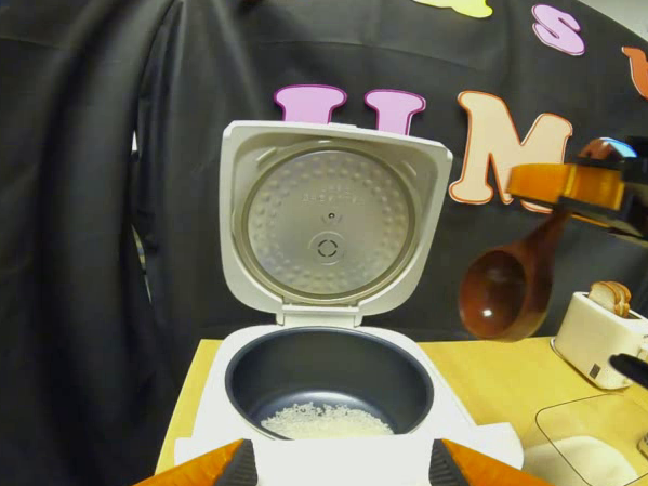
dist the spot at 312,343 to the spot at 141,163 in cm? -> ~51.8 cm
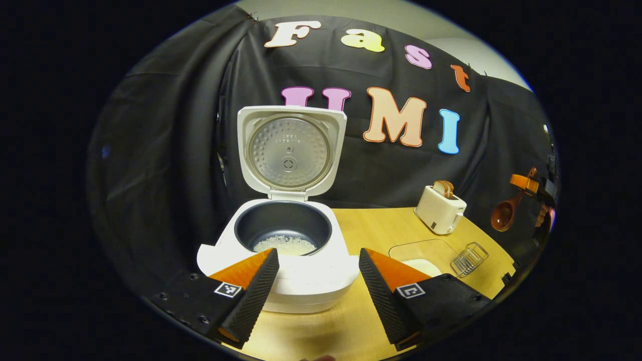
dist the spot at 387,172 to the spot at 443,115 in cm? -> ~48.1 cm
